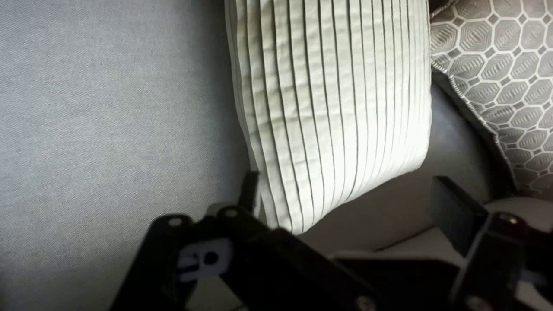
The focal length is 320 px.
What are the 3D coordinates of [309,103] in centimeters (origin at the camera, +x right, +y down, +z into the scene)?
(2.8, -4.6, 28.6)

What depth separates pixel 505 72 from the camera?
1.513 ft

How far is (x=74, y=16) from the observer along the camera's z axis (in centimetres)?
29.8

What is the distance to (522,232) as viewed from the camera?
10.7 cm

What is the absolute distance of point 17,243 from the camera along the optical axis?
0.904 feet

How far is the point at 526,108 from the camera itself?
0.505 metres

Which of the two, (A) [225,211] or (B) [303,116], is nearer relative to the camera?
(A) [225,211]

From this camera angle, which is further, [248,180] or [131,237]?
[131,237]

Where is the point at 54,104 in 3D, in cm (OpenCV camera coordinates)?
(-20.4, -4.7, 28.9)

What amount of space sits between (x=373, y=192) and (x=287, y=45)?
287 mm

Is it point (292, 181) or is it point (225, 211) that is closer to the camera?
point (225, 211)

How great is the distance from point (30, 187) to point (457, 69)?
0.528 meters

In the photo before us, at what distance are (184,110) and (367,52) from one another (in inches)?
7.78

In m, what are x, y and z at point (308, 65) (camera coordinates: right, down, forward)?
(0.027, -0.080, 0.282)

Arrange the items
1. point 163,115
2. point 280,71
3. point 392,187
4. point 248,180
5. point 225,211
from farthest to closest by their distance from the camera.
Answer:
point 392,187 → point 163,115 → point 280,71 → point 248,180 → point 225,211

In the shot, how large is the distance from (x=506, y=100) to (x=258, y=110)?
42.8 cm

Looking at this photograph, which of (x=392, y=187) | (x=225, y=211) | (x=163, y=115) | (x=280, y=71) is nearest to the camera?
(x=225, y=211)

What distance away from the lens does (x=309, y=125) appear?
28.6cm

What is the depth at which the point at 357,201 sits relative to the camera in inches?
18.22

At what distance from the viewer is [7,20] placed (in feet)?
0.905

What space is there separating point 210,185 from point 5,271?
0.189 m

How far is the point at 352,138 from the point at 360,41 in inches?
3.69

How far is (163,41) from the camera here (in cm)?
33.5
